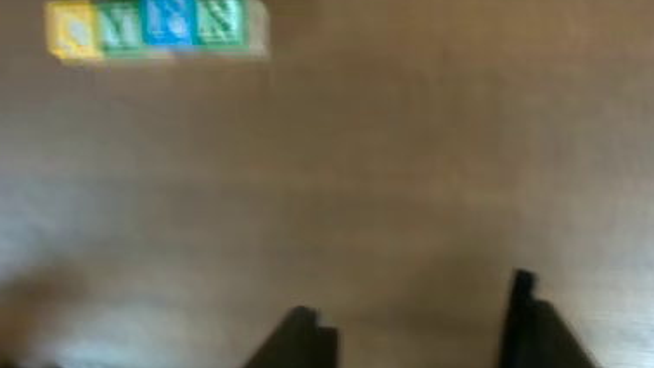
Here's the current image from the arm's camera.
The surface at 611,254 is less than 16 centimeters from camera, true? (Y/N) N
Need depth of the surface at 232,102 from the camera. Approximately 34.3 centimeters
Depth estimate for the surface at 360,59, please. Approximately 31.7 centimeters
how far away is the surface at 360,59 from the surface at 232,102 Approximately 8.3 centimeters
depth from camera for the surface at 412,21 Approximately 30.5 centimeters
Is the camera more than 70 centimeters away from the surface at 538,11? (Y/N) N
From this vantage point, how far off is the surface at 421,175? Approximately 31.9 centimeters
